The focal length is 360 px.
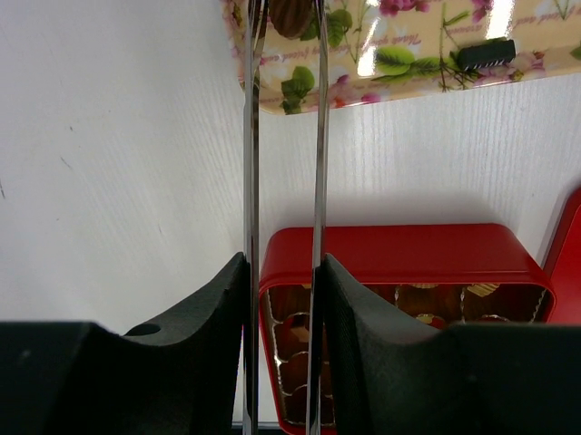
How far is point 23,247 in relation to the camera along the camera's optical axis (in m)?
0.31

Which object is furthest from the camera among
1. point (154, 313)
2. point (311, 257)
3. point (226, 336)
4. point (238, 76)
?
point (154, 313)

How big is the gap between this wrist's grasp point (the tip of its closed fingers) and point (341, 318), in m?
0.06

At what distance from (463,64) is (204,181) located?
17.6 cm

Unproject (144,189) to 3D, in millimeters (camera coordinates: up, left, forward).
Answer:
(22, 108, 262)

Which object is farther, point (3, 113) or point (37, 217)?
point (37, 217)

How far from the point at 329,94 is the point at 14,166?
0.779 feet

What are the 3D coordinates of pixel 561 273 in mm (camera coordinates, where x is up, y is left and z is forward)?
(-39, -197, 258)

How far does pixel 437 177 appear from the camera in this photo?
0.773 feet

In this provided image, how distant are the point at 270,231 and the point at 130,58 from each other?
0.15 m

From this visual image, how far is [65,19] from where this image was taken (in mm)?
206

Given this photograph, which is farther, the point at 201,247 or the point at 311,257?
the point at 201,247

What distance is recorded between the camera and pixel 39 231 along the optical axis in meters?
0.29

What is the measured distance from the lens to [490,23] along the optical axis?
0.18 m

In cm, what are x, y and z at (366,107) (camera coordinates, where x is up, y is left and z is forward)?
(6.8, -4.6, 21.7)

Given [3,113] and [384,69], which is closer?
[384,69]

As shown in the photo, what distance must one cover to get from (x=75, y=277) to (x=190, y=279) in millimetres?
108

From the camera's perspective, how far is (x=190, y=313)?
0.280ft

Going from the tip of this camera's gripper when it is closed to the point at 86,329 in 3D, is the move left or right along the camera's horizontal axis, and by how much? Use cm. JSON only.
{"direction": "left", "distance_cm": 1.6}

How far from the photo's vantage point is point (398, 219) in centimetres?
25.6

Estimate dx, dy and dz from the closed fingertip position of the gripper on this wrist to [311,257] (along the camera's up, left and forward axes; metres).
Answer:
(-0.007, -0.017, 0.084)

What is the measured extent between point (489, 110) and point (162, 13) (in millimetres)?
198

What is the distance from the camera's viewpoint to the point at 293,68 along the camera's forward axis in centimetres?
20.7

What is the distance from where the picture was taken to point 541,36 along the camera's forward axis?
0.19 meters

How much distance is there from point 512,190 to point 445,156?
54 millimetres

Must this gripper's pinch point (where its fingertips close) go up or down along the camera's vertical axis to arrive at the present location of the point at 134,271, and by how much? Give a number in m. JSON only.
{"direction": "down", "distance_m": 0.027}

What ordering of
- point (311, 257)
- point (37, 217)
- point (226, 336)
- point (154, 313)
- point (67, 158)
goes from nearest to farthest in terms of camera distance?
1. point (226, 336)
2. point (311, 257)
3. point (67, 158)
4. point (37, 217)
5. point (154, 313)
